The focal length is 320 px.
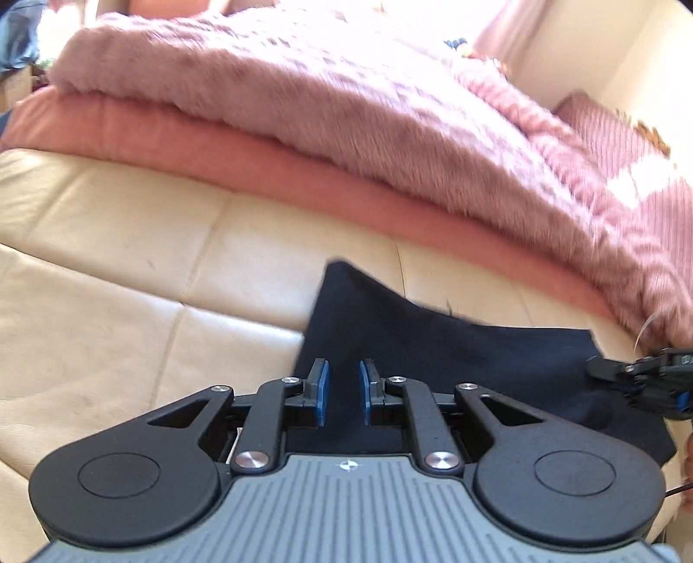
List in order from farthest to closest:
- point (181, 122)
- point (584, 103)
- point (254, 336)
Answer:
point (584, 103) → point (181, 122) → point (254, 336)

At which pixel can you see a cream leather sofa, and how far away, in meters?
[130,282], 0.220 meters

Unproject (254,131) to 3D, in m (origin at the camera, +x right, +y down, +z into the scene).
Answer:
(-0.116, -0.202, 0.365)

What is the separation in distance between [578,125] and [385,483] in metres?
2.565

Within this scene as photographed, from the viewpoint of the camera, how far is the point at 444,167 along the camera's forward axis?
1.359 ft

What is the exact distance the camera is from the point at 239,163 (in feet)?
1.174

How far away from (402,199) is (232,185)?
0.222m

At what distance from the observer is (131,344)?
0.631 ft

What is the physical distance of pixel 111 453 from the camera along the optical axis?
0.051 m

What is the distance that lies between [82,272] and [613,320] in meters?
0.896

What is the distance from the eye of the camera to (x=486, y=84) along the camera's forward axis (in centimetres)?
132.3

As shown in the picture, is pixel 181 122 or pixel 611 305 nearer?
pixel 181 122

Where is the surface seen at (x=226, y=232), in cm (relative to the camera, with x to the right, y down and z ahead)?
(-11.5, -5.5, 29.2)

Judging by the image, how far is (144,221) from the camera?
0.263 metres

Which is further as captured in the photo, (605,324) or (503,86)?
(503,86)

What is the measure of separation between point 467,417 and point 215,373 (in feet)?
0.586

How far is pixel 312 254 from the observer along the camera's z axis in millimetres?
314

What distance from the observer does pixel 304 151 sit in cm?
38.8
